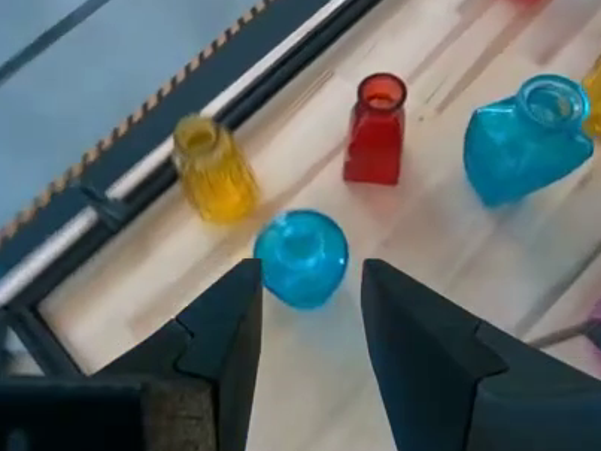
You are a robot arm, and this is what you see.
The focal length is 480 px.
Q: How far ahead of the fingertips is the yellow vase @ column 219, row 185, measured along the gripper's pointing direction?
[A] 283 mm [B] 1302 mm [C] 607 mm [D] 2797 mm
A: [A] 283 mm
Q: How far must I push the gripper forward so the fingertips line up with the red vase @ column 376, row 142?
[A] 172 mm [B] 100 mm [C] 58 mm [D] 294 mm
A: [D] 294 mm
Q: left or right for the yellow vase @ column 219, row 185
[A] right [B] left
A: [B] left
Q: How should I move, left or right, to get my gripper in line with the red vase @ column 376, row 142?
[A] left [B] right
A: [B] right
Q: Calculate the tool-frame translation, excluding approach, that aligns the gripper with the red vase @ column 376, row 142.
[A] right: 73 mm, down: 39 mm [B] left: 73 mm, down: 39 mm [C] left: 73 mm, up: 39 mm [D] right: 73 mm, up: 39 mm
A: [A] right: 73 mm, down: 39 mm
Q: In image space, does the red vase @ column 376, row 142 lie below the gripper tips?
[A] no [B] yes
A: [A] no
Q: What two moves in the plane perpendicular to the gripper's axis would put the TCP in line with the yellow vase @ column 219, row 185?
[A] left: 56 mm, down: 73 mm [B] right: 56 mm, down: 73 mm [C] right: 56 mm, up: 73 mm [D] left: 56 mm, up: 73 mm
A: [A] left: 56 mm, down: 73 mm
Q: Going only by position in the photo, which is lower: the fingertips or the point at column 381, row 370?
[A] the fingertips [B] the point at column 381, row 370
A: [B] the point at column 381, row 370
